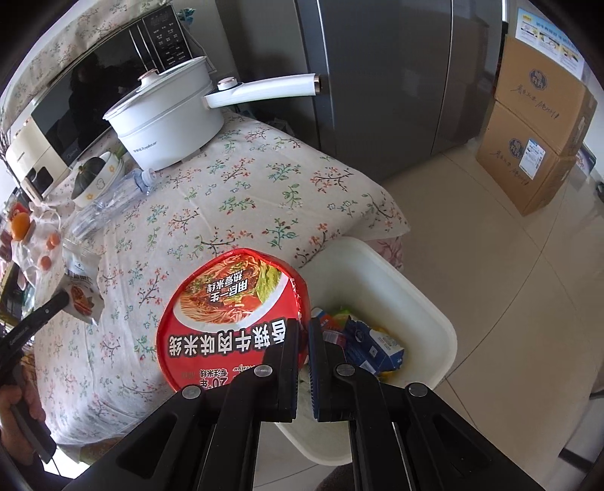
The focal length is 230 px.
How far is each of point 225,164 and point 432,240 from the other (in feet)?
1.77

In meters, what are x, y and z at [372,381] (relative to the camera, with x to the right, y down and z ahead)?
(0.024, 0.040, 0.071)

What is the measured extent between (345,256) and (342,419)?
0.27m

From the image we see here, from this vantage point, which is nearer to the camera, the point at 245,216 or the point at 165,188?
the point at 245,216

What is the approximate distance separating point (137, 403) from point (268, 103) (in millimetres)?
798

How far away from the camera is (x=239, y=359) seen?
125mm

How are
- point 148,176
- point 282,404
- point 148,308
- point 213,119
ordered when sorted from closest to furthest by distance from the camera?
1. point 282,404
2. point 148,308
3. point 148,176
4. point 213,119

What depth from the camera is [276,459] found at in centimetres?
38.3

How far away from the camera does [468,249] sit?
1.765ft

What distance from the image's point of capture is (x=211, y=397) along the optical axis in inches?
2.64

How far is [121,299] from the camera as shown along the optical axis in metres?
0.25

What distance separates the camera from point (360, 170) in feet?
1.78

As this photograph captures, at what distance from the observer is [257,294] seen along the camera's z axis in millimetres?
144

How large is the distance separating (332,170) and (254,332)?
0.24 metres

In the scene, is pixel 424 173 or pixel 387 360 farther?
pixel 424 173

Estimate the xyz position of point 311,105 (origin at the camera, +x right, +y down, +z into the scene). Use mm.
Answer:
(17, -350, 420)

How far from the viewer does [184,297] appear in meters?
0.16

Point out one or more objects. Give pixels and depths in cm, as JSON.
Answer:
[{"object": "white trash bin", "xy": [411, 286], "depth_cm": 25.7}, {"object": "grey fridge", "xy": [377, 76], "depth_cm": 33.4}, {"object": "red instant-noodle bowl lid", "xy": [234, 309], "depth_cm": 14.5}]
